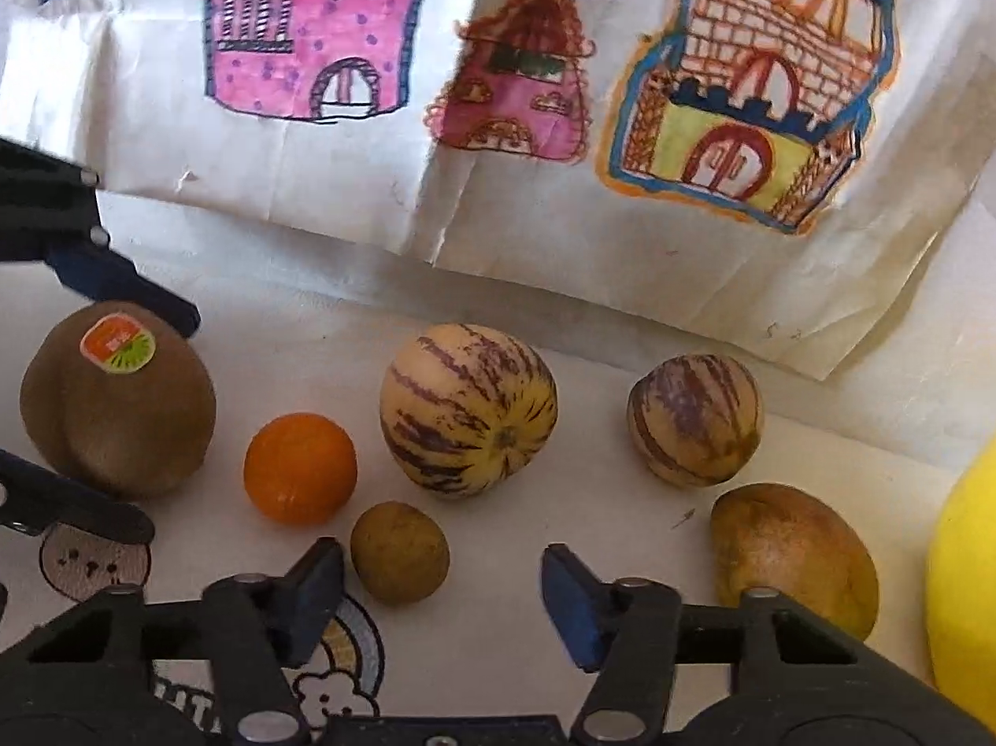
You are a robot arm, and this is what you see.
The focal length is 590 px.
Pulling the small mandarin @ (301, 461) toward the side edge of the photo it's closest to: left or right? left
If the camera panned left, would the small mandarin @ (301, 461)'s distance from the centre of the view grow? no
If a level laser beam moves downward across the image from its top, which of the pale striped fruit @ (468, 400) or the small round tan-brown fruit @ (398, 546) does it cross first? the pale striped fruit
When grasped by the same hand, would the small round tan-brown fruit @ (398, 546) stick out less far from the fingers than the pale striped fruit @ (468, 400)? yes
Which would need a bigger patch of clear table to be put down, the small round tan-brown fruit @ (398, 546) or the pale striped fruit @ (468, 400)? the pale striped fruit
